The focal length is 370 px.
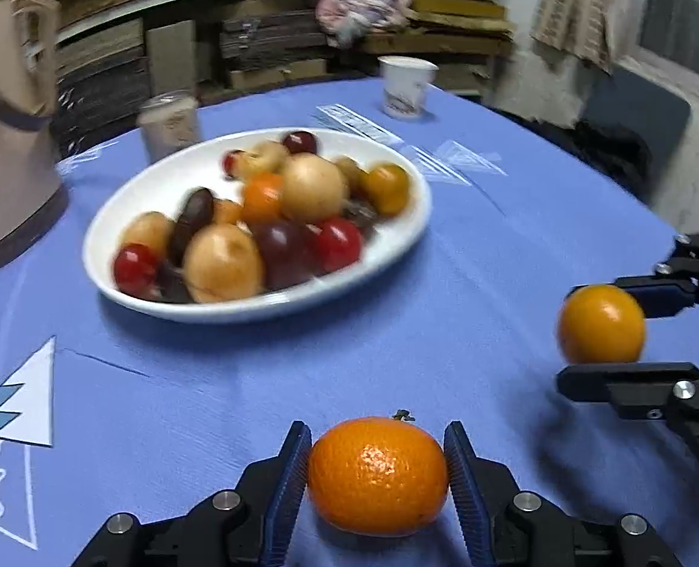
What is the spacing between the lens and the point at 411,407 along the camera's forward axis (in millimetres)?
170

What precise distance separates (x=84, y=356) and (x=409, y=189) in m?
0.246

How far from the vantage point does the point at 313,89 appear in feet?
1.949

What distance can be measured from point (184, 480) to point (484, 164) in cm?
39.2

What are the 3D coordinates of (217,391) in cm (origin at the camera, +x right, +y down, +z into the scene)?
(-6.8, 5.3, 17.6)

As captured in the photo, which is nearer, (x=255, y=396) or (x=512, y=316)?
(x=255, y=396)

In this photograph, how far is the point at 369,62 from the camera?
1.254 m

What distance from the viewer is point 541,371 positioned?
183mm

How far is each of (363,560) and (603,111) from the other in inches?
61.09

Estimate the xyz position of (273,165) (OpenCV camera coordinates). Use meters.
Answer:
(-0.062, -0.096, 0.285)

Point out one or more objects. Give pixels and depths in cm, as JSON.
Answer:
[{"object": "rough-skinned mandarin", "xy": [378, 474], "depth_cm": 9.2}, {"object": "white plate", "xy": [407, 241], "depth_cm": 20.7}]

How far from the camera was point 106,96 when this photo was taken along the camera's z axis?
3.163 feet

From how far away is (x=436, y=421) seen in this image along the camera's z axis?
164mm

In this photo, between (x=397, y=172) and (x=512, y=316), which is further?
(x=397, y=172)

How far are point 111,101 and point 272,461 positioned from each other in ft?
4.598

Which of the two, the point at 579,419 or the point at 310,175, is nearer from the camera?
the point at 579,419

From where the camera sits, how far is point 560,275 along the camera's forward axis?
24.3cm

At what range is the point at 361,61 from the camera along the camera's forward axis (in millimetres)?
1266
